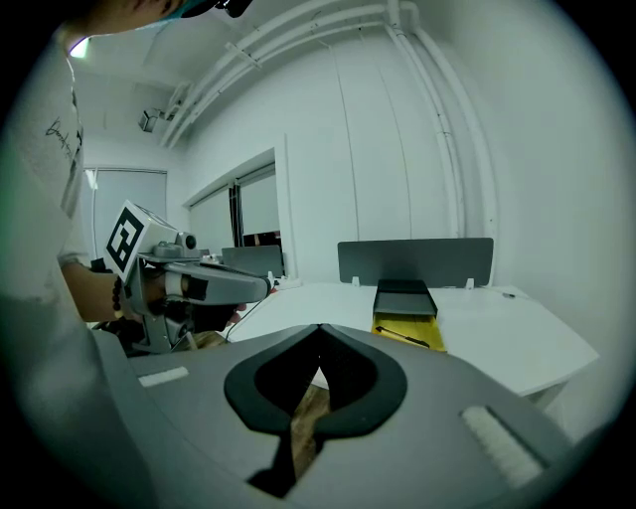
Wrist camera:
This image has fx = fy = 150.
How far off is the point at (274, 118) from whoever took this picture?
About 99.7 centimetres

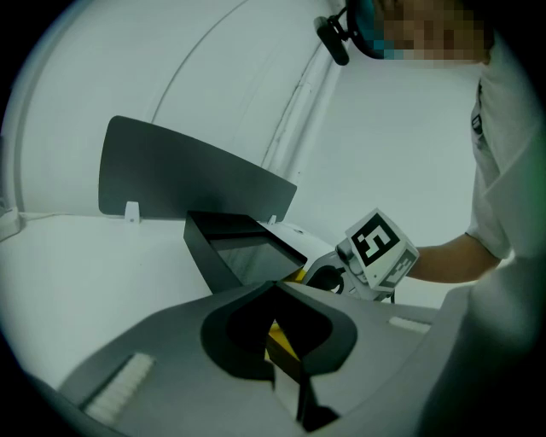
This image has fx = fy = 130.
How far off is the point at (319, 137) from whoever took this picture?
About 83.9 centimetres

